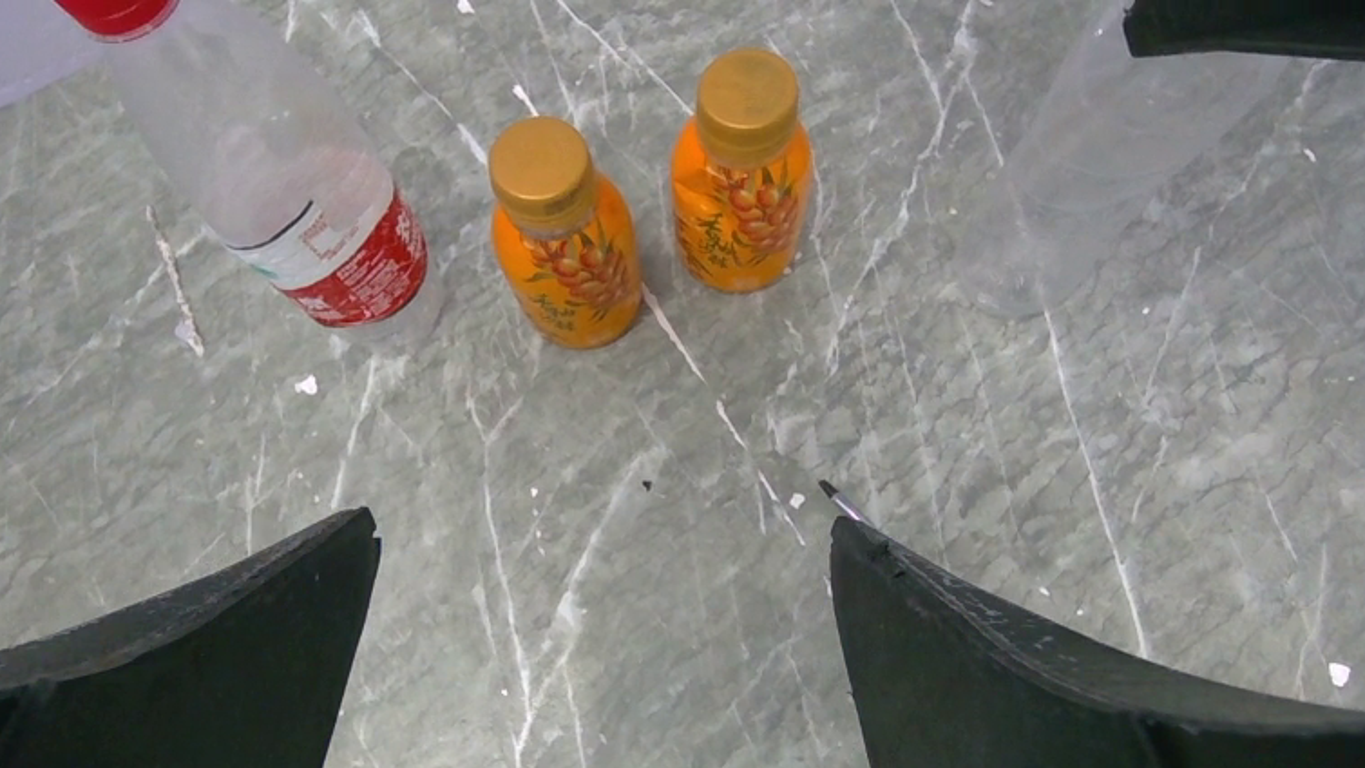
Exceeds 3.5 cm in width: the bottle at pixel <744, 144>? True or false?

true

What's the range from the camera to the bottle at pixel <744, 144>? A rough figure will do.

31 cm

